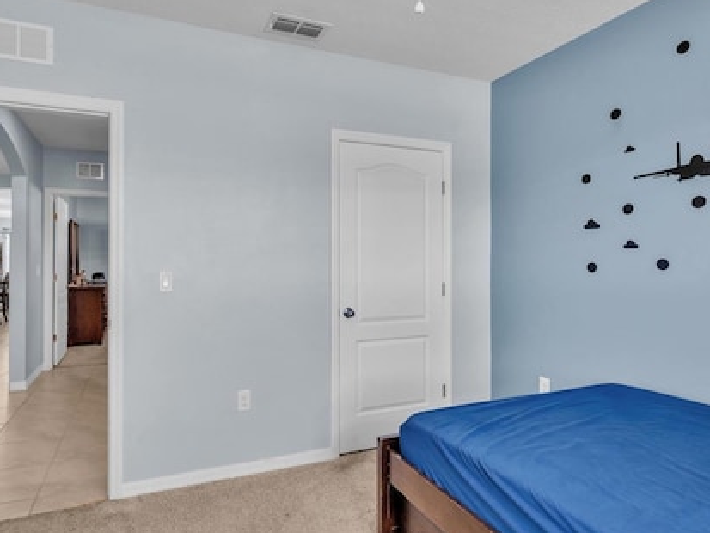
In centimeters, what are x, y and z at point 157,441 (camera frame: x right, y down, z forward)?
(-110, 97, 260)

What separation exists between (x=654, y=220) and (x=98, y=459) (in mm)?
3558

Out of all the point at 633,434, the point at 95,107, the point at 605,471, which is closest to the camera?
the point at 605,471

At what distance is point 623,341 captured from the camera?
8.99 feet

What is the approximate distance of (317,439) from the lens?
3038 mm

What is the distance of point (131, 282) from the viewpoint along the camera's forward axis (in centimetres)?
254

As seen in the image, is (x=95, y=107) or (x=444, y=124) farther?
(x=444, y=124)

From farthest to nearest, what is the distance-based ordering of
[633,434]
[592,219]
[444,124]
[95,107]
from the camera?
1. [444,124]
2. [592,219]
3. [95,107]
4. [633,434]

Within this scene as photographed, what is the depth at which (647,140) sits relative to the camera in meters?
2.62

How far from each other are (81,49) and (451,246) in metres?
2.59

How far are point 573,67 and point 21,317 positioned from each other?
203 inches

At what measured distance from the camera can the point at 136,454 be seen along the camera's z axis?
8.38ft

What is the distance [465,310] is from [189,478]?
2.15m

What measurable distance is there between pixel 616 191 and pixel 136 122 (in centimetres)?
269

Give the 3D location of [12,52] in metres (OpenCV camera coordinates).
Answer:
(-1.72, -1.08, 2.29)

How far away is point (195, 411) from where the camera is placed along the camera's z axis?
270cm

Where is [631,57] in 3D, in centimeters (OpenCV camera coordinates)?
(149, -113, 269)

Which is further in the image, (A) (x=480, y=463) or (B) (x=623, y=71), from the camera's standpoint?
(B) (x=623, y=71)

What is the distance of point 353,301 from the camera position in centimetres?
316

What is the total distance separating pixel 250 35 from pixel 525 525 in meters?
2.77

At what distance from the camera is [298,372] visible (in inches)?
118

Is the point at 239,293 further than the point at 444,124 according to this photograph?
No

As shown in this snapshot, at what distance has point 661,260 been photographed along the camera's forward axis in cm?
255
